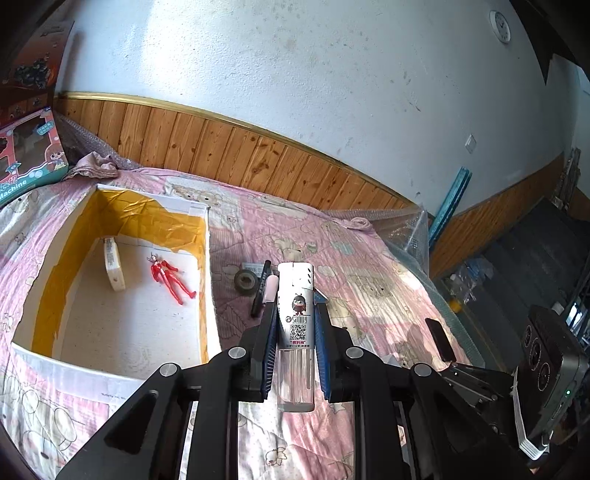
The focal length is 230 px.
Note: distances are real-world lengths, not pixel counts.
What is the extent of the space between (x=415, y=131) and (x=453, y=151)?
0.317 metres

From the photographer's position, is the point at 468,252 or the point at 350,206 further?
the point at 468,252

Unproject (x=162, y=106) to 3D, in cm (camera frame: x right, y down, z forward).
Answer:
(-39.3, -42.6, 48.8)

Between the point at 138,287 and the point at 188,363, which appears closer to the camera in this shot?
the point at 188,363

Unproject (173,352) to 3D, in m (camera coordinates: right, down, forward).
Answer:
(-0.173, 0.145, 0.267)

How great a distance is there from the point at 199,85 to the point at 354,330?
2.556 ft

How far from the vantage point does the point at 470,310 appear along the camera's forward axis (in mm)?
1464

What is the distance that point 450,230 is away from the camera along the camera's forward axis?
1295mm

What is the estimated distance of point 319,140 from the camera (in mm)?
720

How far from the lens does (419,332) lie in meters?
0.570

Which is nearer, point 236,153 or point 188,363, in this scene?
point 188,363

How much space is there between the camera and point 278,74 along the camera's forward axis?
53.4cm

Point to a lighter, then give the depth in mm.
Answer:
[296,295], 115 mm

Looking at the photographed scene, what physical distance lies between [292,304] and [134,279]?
34.2 cm

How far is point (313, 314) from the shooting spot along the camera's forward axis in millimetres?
113

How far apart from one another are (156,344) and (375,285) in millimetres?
605

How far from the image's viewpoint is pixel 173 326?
296 millimetres

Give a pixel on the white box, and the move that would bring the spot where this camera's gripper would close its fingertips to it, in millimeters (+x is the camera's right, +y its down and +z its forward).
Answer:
(207,258), offset (-112, -24, 144)

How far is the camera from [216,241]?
50.2 cm
